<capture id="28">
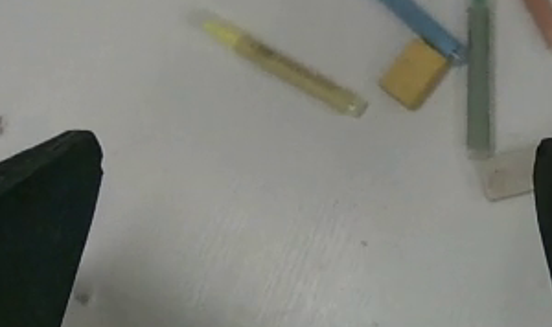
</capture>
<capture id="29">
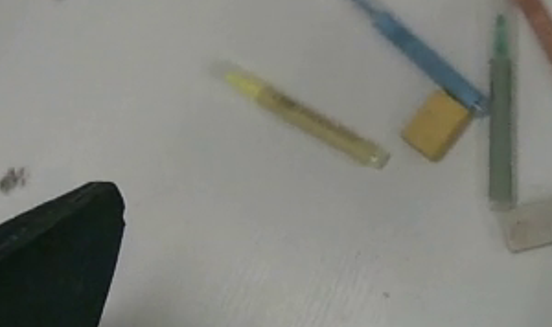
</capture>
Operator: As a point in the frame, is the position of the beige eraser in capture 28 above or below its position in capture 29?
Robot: above
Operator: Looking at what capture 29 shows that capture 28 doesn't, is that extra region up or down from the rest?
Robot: up
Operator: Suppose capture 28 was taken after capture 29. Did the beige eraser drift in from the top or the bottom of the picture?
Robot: the bottom
